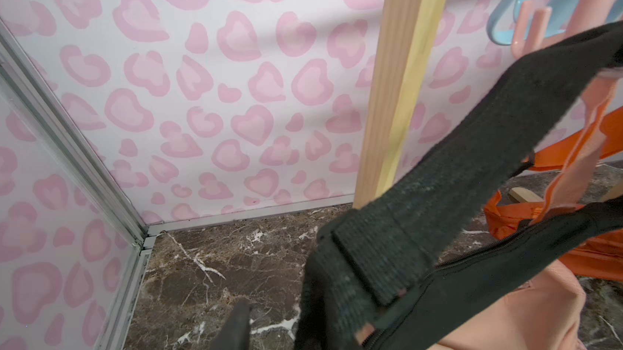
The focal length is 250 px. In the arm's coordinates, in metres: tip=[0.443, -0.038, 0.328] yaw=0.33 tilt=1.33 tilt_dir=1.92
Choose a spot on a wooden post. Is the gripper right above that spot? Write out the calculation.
Wooden post: pixel (399, 83)
Where the gripper would land: below the picture
Gap right in the picture ≈ 0.060 m
Gap up in the picture ≈ 0.081 m
Picture right, in the arm's axes = (cos(yaw), sin(yaw)) = (cos(0.33), sin(0.33)) = (0.946, 0.324)
Picture up, in the arm's axes = (-sin(yaw), cos(yaw)) = (-0.324, 0.946)
Move = gap right · picture right + gap up · picture up = 0.060 · (0.946, 0.324) + 0.081 · (-0.324, 0.946) = (0.031, 0.096) m
New position = tip + move = (0.443, -0.038) + (0.031, 0.096) = (0.474, 0.058) m
Length of the move = √(0.031² + 0.096²) = 0.101 m
Lined up (within 0.02 m)? 0.101 ≥ 0.02, so no
